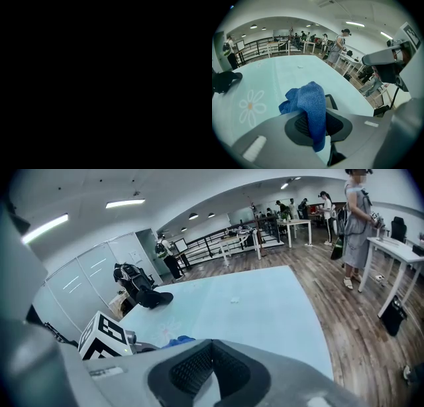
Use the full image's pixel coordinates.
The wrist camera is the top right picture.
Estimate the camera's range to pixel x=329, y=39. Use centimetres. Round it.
420 centimetres.

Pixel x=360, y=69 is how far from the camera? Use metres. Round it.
3.14 metres.

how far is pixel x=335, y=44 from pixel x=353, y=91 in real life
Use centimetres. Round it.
170 centimetres.

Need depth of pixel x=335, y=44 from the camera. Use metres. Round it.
1.30 metres.

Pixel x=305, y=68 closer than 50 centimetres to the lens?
Yes.

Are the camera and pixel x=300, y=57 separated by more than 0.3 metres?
Yes.

